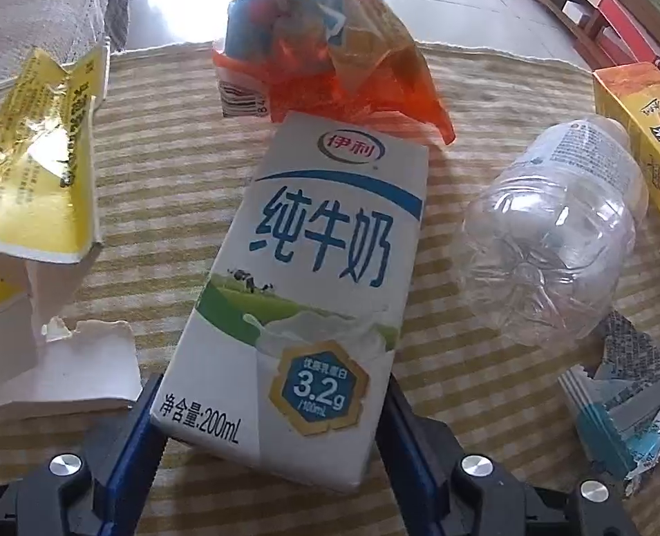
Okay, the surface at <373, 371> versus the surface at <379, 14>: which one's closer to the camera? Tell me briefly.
It looks like the surface at <373, 371> is nearer.
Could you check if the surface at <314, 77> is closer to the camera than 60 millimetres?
No.
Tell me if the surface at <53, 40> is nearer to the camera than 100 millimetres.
No.
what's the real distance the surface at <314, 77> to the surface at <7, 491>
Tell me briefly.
My estimate is 143 millimetres.
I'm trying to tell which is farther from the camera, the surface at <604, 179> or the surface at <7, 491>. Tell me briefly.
I'd go with the surface at <604, 179>.
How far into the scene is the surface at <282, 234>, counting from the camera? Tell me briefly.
Its depth is about 112 millimetres.
